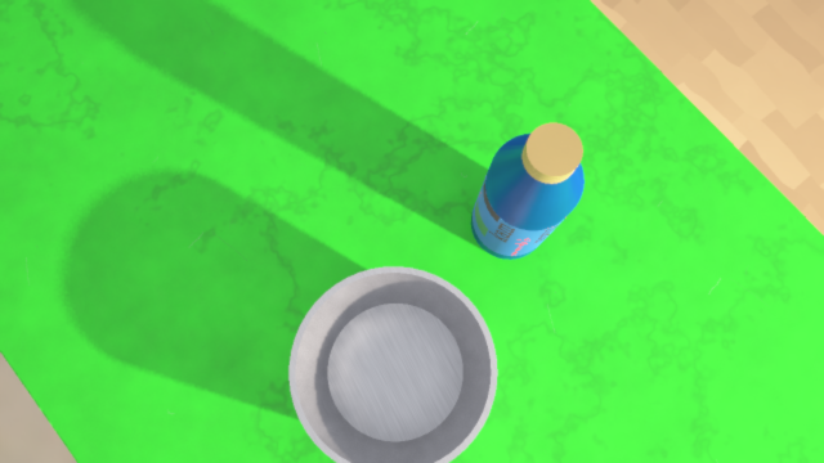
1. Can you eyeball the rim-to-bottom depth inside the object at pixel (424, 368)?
about 7 centimeters
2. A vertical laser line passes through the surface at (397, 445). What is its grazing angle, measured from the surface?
about 13°
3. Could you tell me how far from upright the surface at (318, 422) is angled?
about 9°
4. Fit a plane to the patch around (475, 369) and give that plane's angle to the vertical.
about 10°
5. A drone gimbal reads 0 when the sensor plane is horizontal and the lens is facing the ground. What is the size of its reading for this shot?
about 13°
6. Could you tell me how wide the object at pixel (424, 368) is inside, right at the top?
about 12 centimeters
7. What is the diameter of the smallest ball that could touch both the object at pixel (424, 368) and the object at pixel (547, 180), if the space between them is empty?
about 5 centimeters
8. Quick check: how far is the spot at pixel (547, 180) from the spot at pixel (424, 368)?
about 19 centimeters
